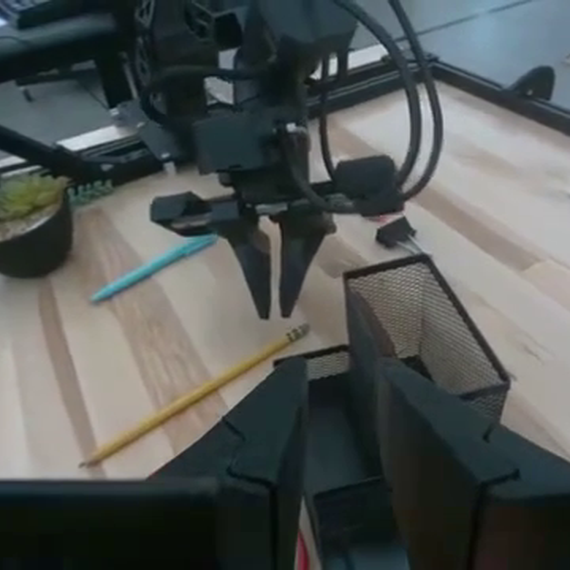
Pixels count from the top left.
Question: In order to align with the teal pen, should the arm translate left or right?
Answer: Left

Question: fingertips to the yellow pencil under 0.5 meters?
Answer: Yes

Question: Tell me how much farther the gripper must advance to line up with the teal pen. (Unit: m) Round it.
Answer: 0.34 meters

